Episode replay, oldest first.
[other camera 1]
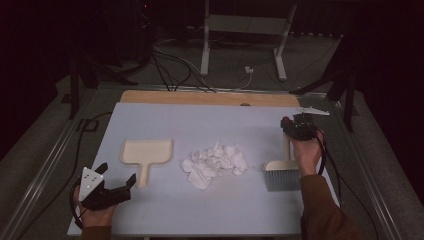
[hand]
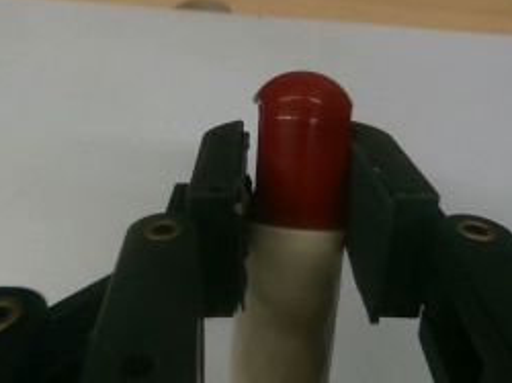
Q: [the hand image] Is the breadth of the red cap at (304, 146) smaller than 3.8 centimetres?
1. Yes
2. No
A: 1. Yes
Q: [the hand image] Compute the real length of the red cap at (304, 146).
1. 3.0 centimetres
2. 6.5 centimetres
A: 1. 3.0 centimetres
